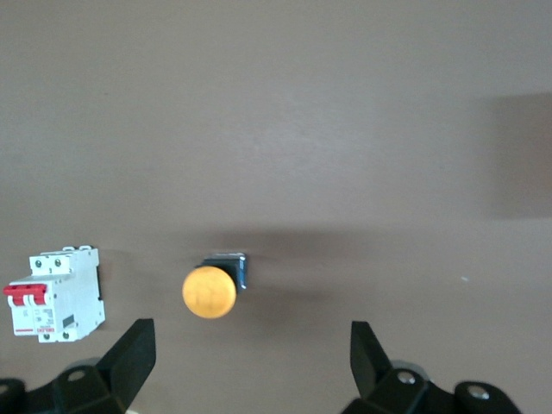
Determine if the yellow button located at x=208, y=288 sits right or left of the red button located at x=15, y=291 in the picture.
right

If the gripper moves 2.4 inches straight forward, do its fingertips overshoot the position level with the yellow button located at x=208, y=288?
no

